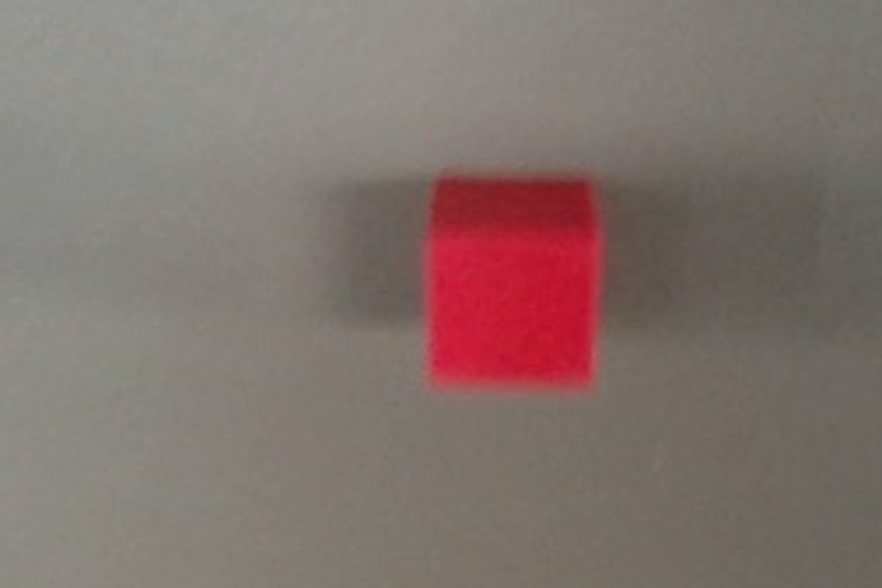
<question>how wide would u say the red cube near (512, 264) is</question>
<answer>Roughly 3cm.</answer>
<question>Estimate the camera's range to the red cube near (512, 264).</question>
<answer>Roughly 28cm.</answer>
